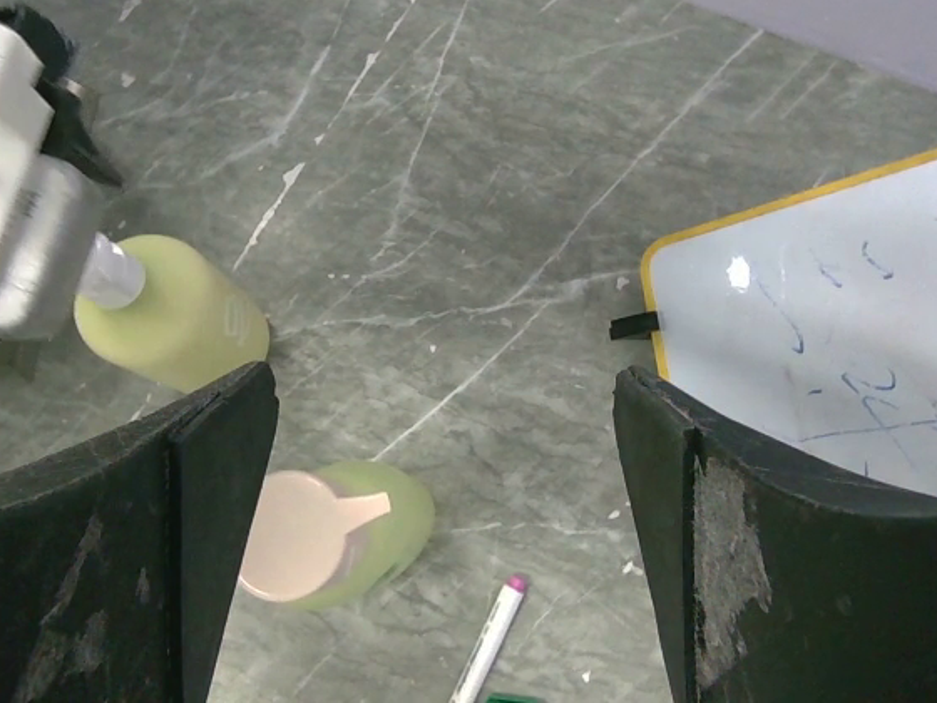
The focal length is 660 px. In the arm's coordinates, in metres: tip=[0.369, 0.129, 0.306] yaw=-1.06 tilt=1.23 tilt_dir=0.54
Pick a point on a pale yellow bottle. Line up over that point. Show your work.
Pale yellow bottle: pixel (158, 310)
Going straight down, the gripper lands at: (493, 477)
Offset right in the picture ≈ -0.174 m
Offset up in the picture ≈ 0.076 m
Picture right, in the arm's axes = (cos(yaw), sin(yaw)) = (cos(-1.06), sin(-1.06)) = (0.489, -0.872)
Picture up, in the arm's axes = (-sin(yaw), cos(yaw)) = (0.872, 0.489)
Move = offset right × picture right + offset up × picture up = -0.174 × (0.489, -0.872) + 0.076 × (0.872, 0.489) = (-0.019, 0.189) m
Target = tip + move = (0.369, 0.129) + (-0.019, 0.189) = (0.350, 0.318) m
Distance to move = √((-0.019)² + 0.189²) = 0.190 m
Lined up before the move (within 0.02 m)? 0.190 ≥ 0.02, so no
